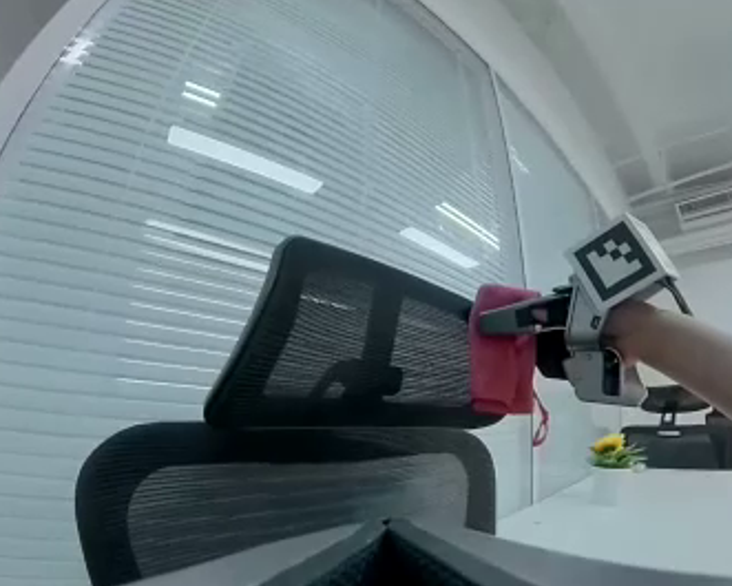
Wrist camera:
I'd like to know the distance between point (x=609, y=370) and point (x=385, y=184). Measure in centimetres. ~53cm
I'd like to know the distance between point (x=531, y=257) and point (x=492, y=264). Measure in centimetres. ~25cm
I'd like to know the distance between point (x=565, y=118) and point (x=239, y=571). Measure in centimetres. ~252cm
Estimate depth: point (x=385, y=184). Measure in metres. ~0.67m
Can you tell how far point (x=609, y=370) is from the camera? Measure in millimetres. ~255mm
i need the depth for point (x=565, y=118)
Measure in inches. ~73in
